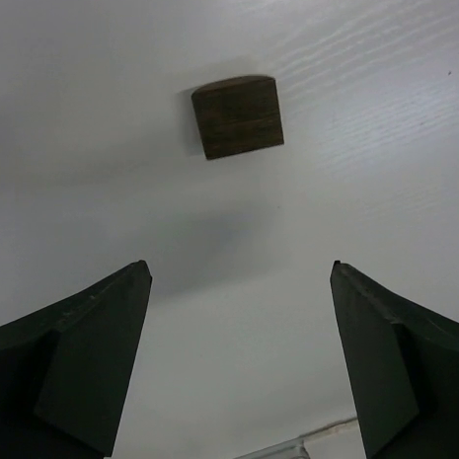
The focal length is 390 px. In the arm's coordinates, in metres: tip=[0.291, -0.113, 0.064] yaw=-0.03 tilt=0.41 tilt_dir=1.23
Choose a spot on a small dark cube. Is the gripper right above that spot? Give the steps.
Small dark cube: at (237, 111)
Going straight down, the gripper lands at: (226, 205)
Offset right in the image ~ 0.005 m
Offset up in the image ~ 0.052 m
Image right, in the arm's axes = (cos(yaw), sin(yaw)) = (cos(-0.03), sin(-0.03)) = (1.000, -0.030)
Image up, in the arm's axes = (-sin(yaw), cos(yaw)) = (0.030, 1.000)
Move = offset right * image right + offset up * image up = 0.005 * (1.000, -0.030) + 0.052 * (0.030, 1.000) = (0.007, 0.052) m
Goal = tip + move = (0.291, -0.113) + (0.007, 0.052) = (0.298, -0.061) m
Distance to move = sqrt(0.007**2 + 0.052**2) = 0.052 m
Lined up (within 0.02 m)? 0.052 >= 0.02, so no
